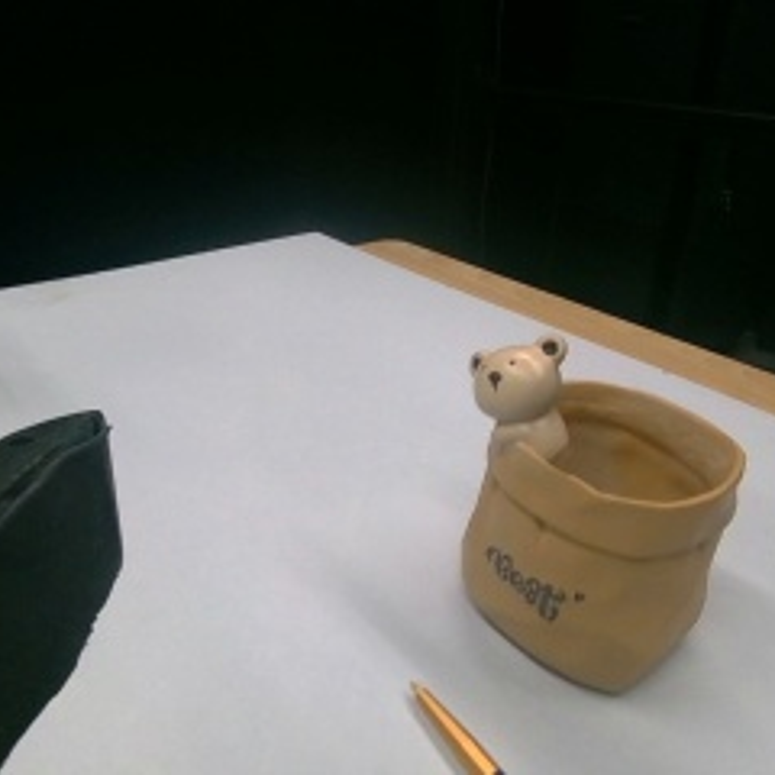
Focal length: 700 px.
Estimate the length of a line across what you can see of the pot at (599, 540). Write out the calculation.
Actual size ≈ 9.8 cm
Opposite edges: (502, 635), (638, 393)
Apparent size = √((638 - 502)² + (635 - 393)²) = 278 px
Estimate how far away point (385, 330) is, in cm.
49.5
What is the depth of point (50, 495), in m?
0.072
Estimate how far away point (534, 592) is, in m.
0.224
